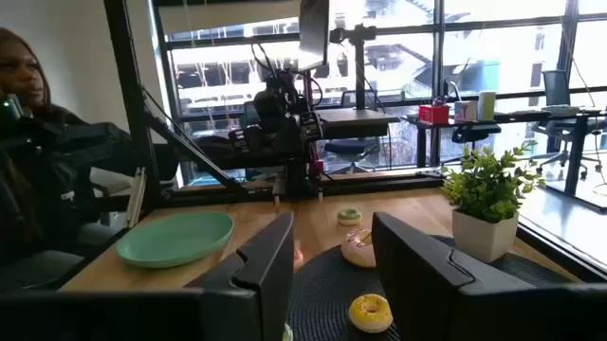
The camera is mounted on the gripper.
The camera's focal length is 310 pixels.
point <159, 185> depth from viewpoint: 74.1 cm.
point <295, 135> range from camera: 59.4 cm.
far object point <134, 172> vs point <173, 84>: Point <173, 84>.
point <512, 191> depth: 41.2 cm.
